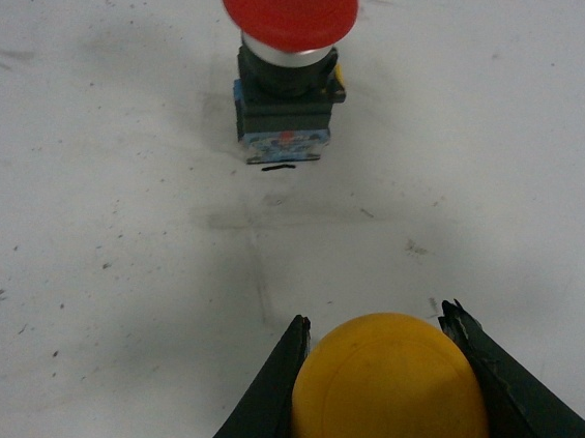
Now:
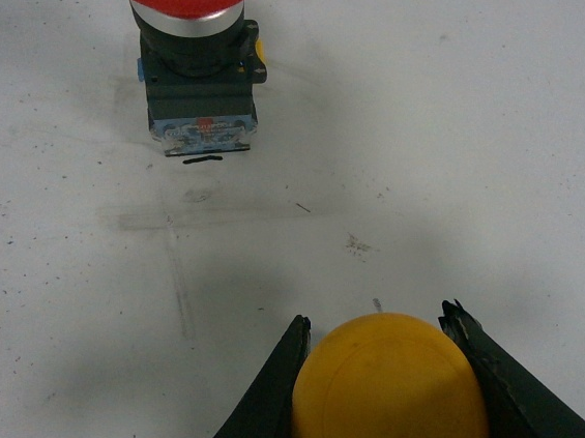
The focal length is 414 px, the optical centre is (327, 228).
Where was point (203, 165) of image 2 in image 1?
[279, 172]
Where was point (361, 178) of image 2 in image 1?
[419, 187]
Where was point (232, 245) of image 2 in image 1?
[304, 245]
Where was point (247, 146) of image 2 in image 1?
[318, 156]
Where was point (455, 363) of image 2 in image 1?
on the gripper
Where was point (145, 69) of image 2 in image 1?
[244, 91]
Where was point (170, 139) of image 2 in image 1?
[253, 149]
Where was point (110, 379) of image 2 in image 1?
[202, 356]
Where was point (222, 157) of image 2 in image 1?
[295, 166]
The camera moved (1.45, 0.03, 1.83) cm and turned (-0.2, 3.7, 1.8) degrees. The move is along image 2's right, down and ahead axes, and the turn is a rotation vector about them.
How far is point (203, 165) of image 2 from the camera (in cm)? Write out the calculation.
Match in image 1: (279, 172)
Lens distortion: small
With the camera's turn undone = (279, 172) rotated by (0.2, -3.7, -1.8) degrees = (250, 172)
Disparity in x = 250 − 203 = 47 px
Pixels from centre = 250 − 327 = -77 px
Depth = (focal length × move right − pixels from centre × move ahead) / disparity = (414 × 1.45 − (-77) × 1.83) / 47 = (600.3 − (-140.91)) / 47 = 741.21 / 47 = 15.8 cm
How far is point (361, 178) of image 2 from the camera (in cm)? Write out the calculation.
Match in image 1: (419, 187)
Lens distortion: small
With the camera's turn undone = (419, 187) rotated by (0.2, -3.7, -1.8) degrees = (390, 184)
Disparity in x = 390 − 361 = 29 px
Pixels from centre = 390 − 327 = 63 px
Depth = (focal length × move right − pixels from centre × move ahead) / disparity = (414 × 1.45 − 63 × 1.83) / 29 = (600.3 − 115.29) / 29 = 485.01 / 29 = 16.7 cm
